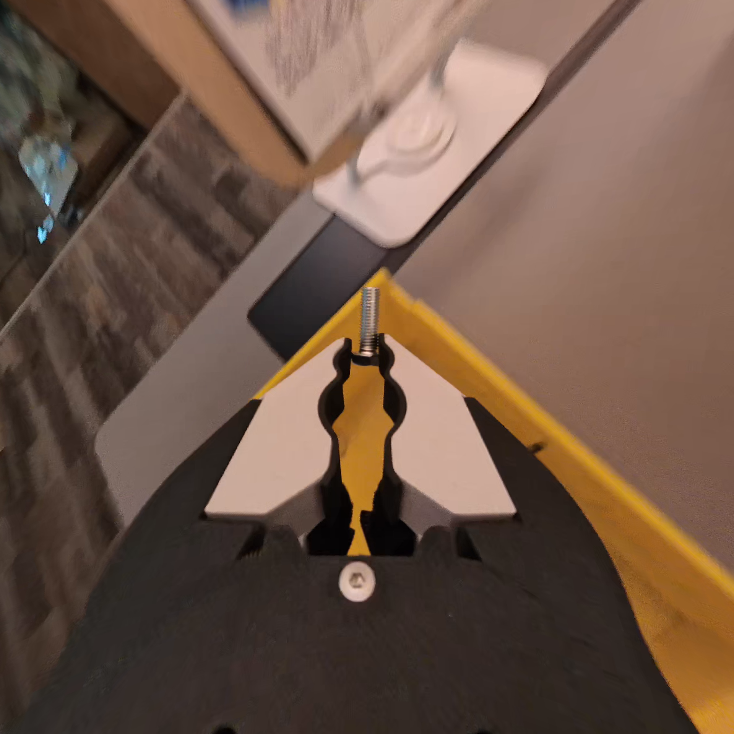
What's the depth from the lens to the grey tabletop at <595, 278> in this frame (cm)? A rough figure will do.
26

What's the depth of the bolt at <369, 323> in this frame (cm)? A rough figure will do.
14

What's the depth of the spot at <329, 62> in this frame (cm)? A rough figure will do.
17

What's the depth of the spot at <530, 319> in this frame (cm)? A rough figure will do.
27

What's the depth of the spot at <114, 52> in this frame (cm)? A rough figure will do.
163

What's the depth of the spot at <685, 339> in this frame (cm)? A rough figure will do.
23

